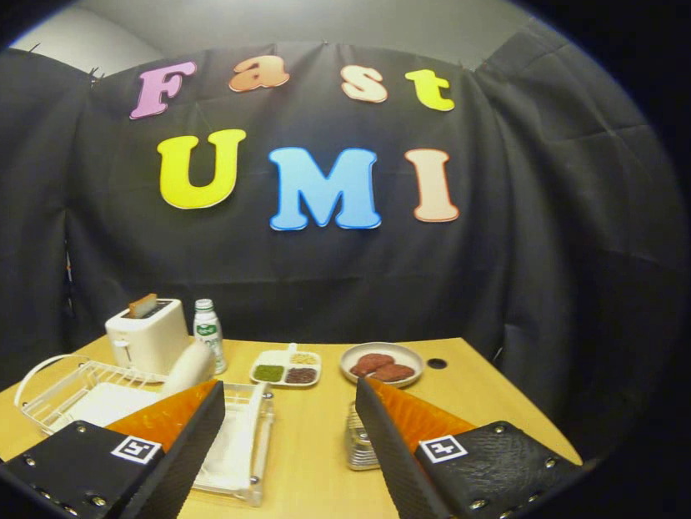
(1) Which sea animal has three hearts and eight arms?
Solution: An octopus
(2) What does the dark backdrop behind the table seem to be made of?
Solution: Black cloth
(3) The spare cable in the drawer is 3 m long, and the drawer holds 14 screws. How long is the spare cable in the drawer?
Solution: The spare cable is 3 m long.
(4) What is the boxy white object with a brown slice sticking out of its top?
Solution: It is a toaster with a slice of bread in it.
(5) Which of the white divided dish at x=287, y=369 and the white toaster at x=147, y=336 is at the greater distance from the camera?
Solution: white divided dish
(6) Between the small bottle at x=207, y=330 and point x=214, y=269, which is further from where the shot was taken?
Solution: point x=214, y=269
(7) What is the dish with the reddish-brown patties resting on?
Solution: A light wooden table
